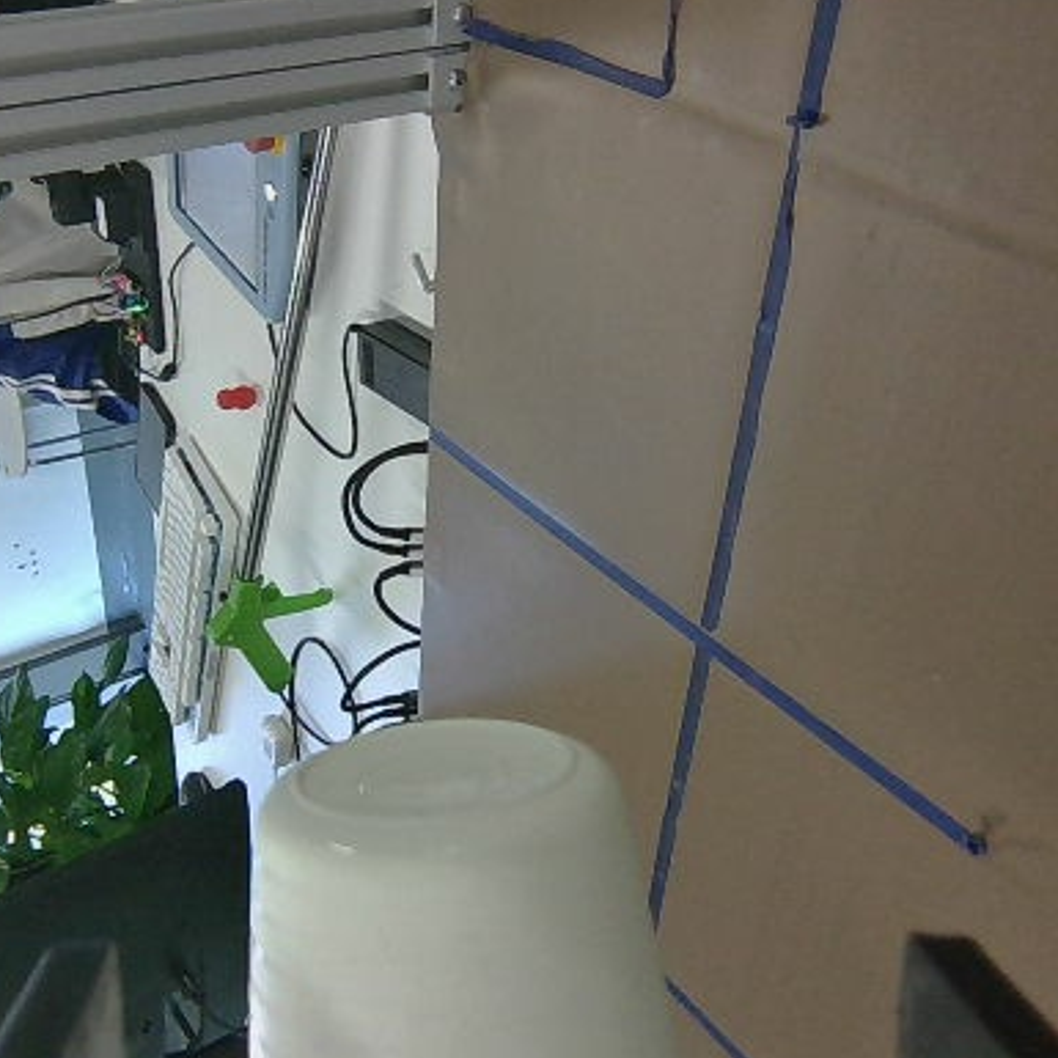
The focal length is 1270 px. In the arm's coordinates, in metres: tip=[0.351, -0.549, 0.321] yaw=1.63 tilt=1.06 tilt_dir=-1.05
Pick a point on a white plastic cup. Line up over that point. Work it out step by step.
White plastic cup: pixel (457, 952)
Spot straight below the gripper: right of the picture
Gap right in the picture ~ -0.011 m
Gap up in the picture ~ -0.005 m
Picture right, in the arm's axes = (cos(yaw), sin(yaw)) = (cos(1.63), sin(1.63)) = (-0.059, 0.998)
Picture up, in the arm's axes = (-sin(yaw), cos(yaw)) = (-0.998, -0.059)
Move = gap right * picture right + gap up * picture up = -0.011 * (-0.059, 0.998) + (-0.005) * (-0.998, -0.059) = (0.006, -0.011) m
Target = tip + move = (0.351, -0.549) + (0.006, -0.011) = (0.357, -0.560) m
Distance to move = sqrt(0.006**2 + (-0.011)**2) = 0.013 m
Lined up to begin with (within 0.02 m)? 0.013 < 0.02, so yes
